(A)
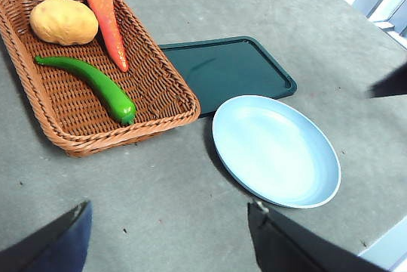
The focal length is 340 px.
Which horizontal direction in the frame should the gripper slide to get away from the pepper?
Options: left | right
right
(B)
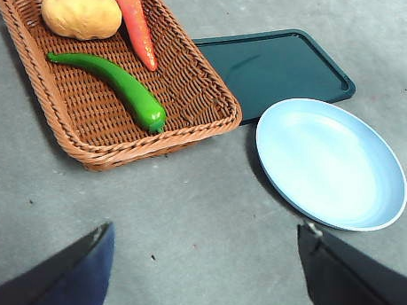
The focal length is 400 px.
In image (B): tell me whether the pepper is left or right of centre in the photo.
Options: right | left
left
